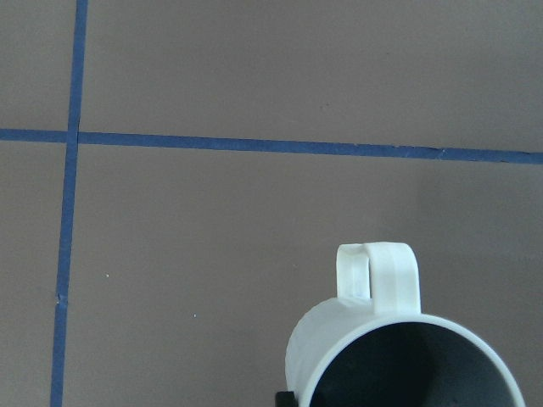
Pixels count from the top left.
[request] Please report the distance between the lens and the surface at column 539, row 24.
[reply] 32.5 cm
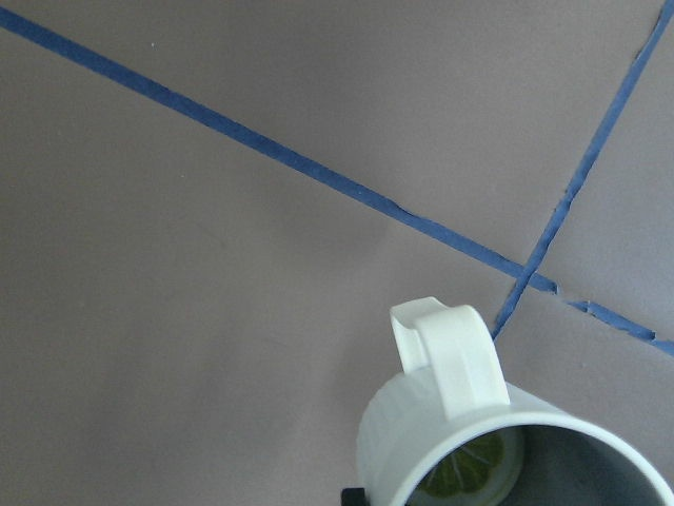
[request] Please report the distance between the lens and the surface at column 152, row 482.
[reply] 33.2 cm
